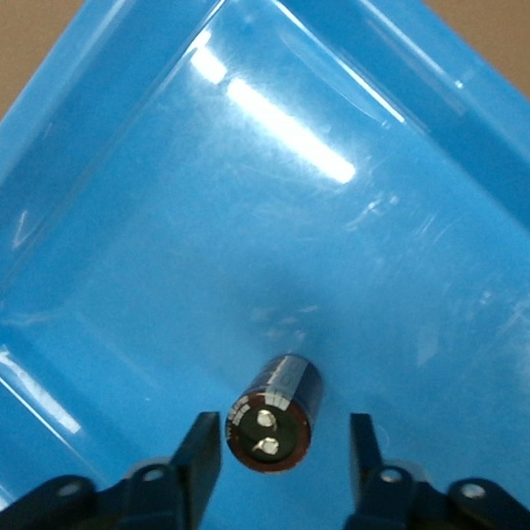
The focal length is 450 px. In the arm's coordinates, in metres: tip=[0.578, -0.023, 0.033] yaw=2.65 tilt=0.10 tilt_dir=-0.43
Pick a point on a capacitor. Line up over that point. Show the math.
Capacitor: at (272, 414)
Where the gripper would land: (283, 454)
Offset right in the image ≈ -0.001 m
Offset up in the image ≈ 0.019 m
Image right, in the arm's axes = (cos(yaw), sin(yaw)) = (cos(2.65), sin(2.65)) = (-0.882, 0.472)
Image up, in the arm's axes = (-sin(yaw), cos(yaw)) = (-0.472, -0.882)
Move = offset right × image right + offset up × image up = -0.001 × (-0.882, 0.472) + 0.019 × (-0.472, -0.882) = (-0.008, -0.017) m
Goal = tip + move = (0.578, -0.023) + (-0.008, -0.017) = (0.570, -0.040) m
Distance to move = √((-0.008)² + (-0.017)²) = 0.019 m
Lined up before moving (within 0.02 m)? 0.019 < 0.02, so yes
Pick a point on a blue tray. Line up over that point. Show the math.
Blue tray: at (494, 174)
Where the gripper would land: (283, 454)
Offset right in the image ≈ 0.079 m
Offset up in the image ≈ 0.101 m
Image right, in the arm's axes = (cos(yaw), sin(yaw)) = (cos(2.65), sin(2.65)) = (-0.882, 0.472)
Image up, in the arm's axes = (-sin(yaw), cos(yaw)) = (-0.472, -0.882)
Move = offset right × image right + offset up × image up = 0.079 × (-0.882, 0.472) + 0.101 × (-0.472, -0.882) = (-0.117, -0.052) m
Goal = tip + move = (0.578, -0.023) + (-0.117, -0.052) = (0.461, -0.075) m
Distance to move = √((-0.117)² + (-0.052)²) = 0.128 m
Lined up before moving (within 0.02 m)? 0.128 ≥ 0.02, so no
